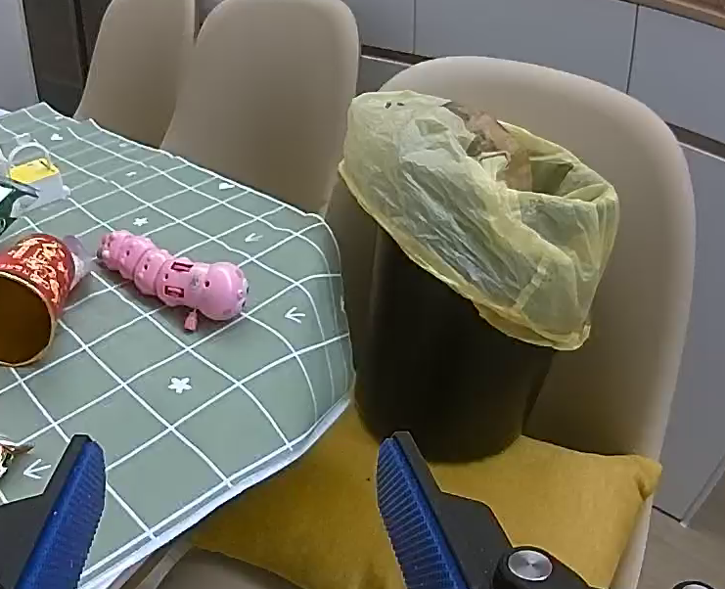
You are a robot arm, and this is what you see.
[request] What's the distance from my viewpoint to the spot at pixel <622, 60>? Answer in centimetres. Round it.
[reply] 87 cm
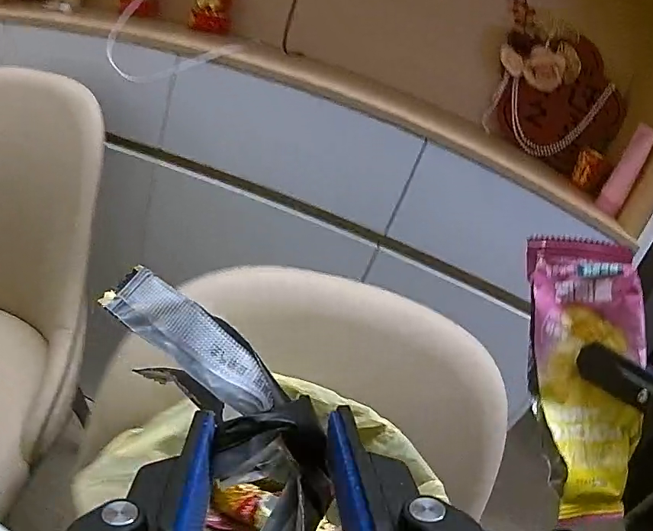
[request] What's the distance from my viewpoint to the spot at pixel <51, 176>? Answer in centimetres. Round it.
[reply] 63 cm
